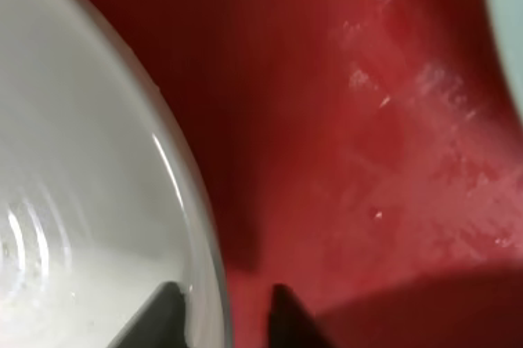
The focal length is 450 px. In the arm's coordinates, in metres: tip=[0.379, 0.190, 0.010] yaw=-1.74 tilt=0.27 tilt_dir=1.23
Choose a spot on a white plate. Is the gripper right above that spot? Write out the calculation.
White plate: pixel (0, 177)
Where the gripper would land: (239, 261)
Offset right in the picture ≈ -0.055 m
Offset up in the picture ≈ 0.020 m
Picture right, in the arm's axes = (cos(yaw), sin(yaw)) = (cos(-1.74), sin(-1.74)) = (-0.168, -0.986)
Picture up, in the arm's axes = (-sin(yaw), cos(yaw)) = (0.986, -0.168)
Move = offset right × picture right + offset up × picture up = -0.055 × (-0.168, -0.986) + 0.020 × (0.986, -0.168) = (0.029, 0.051) m
Goal = tip + move = (0.379, 0.190) + (0.029, 0.051) = (0.408, 0.241) m
Distance to move = √(0.029² + 0.051²) = 0.059 m
Lined up (within 0.02 m)? 0.059 ≥ 0.02, so no
